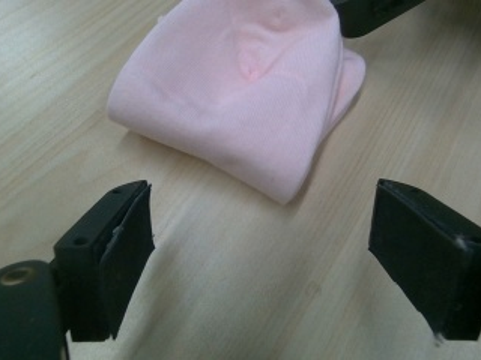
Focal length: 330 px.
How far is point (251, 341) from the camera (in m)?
0.11
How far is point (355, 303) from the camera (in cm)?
12.0
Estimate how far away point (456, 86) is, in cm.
16.8
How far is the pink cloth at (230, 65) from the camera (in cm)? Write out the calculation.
Physical size ~ 8.6 cm
Edge pixels: (154, 28), (338, 118)
Size in the image = sqrt((338 - 154)**2 + (118 - 28)**2) = 205 px
Distance from the camera = focal length * physical size / size in the image = 330 * 8.6 / 205 = 13.8 cm
